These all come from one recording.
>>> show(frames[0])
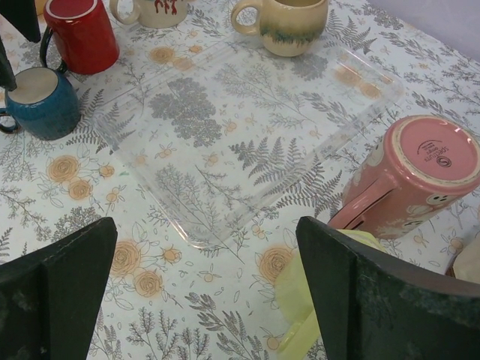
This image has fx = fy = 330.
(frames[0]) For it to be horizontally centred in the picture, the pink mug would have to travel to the left.
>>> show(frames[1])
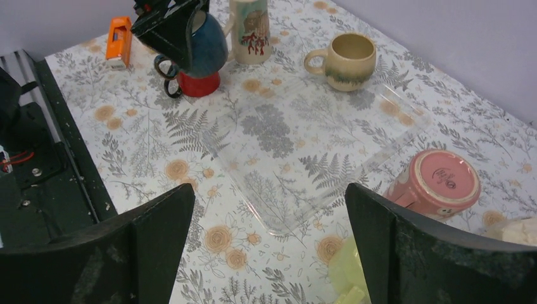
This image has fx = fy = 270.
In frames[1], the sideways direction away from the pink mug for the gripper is left.
